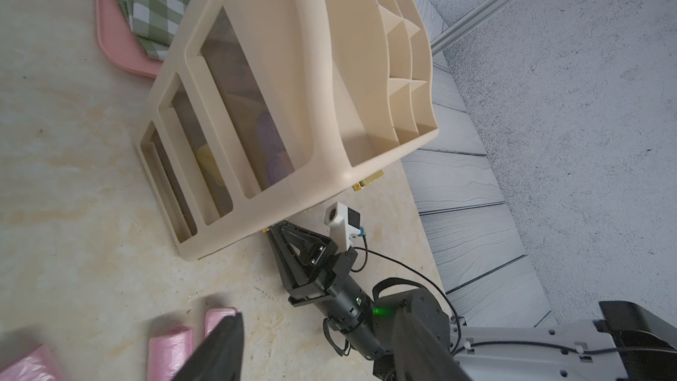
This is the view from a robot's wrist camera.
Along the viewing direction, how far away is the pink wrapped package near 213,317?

around 28.3 centimetres

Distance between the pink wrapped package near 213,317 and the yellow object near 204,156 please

around 16.6 centimetres

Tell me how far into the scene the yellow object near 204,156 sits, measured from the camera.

around 23.5 centimetres

